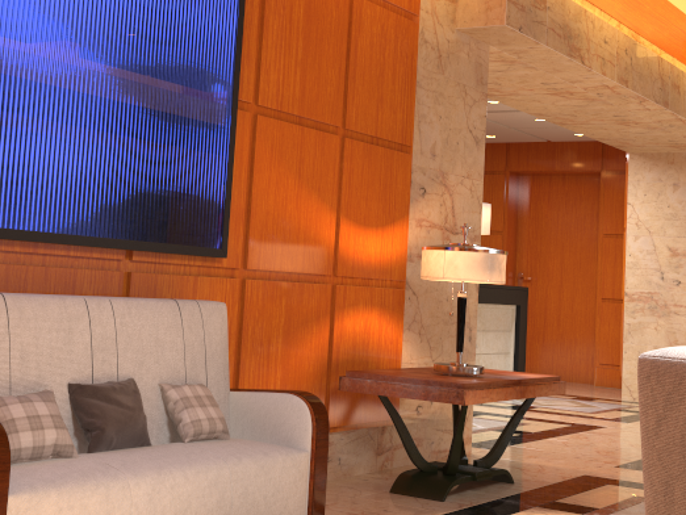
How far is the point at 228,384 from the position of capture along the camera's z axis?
5.05 meters

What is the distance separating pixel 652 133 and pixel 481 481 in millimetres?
5926

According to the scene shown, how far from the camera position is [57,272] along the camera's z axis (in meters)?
4.59

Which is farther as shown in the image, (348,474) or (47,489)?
(348,474)

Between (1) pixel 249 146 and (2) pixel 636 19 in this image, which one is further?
(2) pixel 636 19

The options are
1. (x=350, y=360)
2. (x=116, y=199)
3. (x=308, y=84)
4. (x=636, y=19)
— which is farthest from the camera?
(x=636, y=19)

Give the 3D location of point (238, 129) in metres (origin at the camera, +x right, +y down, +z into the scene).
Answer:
(-0.50, -0.61, 5.51)

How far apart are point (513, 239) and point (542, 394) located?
923cm

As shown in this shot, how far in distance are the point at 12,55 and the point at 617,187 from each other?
11296 mm

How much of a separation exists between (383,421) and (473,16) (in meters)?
2.62

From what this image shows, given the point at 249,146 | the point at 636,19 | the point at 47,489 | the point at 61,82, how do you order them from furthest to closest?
1. the point at 636,19
2. the point at 249,146
3. the point at 61,82
4. the point at 47,489

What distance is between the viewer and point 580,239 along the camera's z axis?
15.2 metres

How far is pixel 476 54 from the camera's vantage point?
7725 millimetres

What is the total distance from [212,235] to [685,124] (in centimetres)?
681

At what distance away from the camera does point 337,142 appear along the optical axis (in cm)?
624

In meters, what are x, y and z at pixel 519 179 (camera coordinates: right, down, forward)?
(2.38, -1.06, 15.67)

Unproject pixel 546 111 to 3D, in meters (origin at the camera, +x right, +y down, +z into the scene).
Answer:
(1.85, -1.33, 10.54)

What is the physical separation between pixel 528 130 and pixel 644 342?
2.67 meters

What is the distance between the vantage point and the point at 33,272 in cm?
449

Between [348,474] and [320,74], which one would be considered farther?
[348,474]

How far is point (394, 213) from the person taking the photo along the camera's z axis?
6789 millimetres

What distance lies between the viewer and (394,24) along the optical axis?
6.72 metres

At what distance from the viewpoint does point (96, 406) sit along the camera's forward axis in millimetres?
4244
